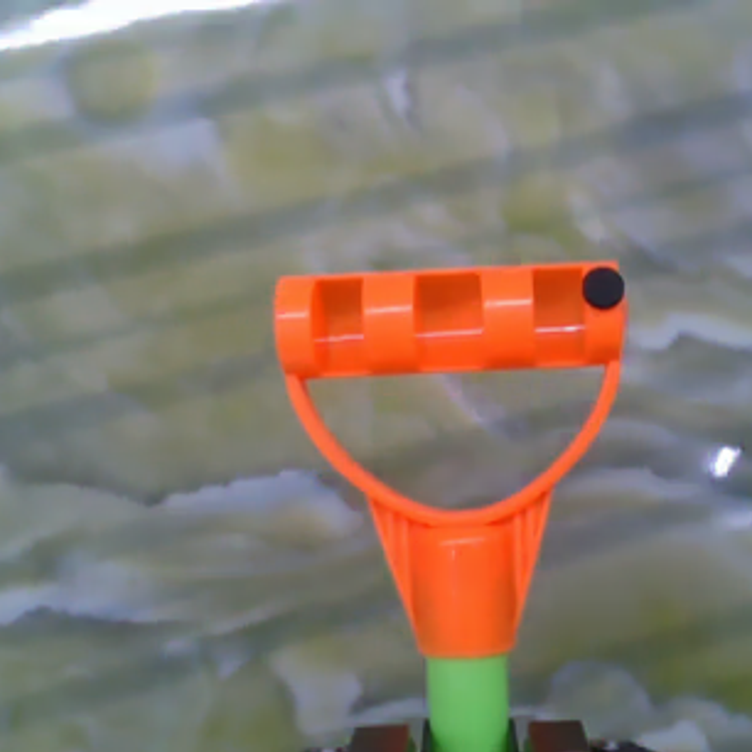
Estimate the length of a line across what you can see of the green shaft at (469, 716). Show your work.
Physical size: about 1.0 cm
Opposite edges: (431, 718), (507, 716)
Size in pixels = sqrt((507 - 431)^2 + (718 - 716)^2) = 76 px
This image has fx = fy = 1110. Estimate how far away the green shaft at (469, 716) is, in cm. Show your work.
Distance = focal length * physical size / size in pixels = 1110 * 1.0 / 76 = 14.6 cm
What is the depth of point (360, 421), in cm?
34.2
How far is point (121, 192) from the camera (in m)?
0.330
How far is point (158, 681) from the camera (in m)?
0.331
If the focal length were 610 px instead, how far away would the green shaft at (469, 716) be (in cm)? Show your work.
Distance = focal length * physical size / size in pixels = 610 * 1.0 / 76 = 8.0 cm
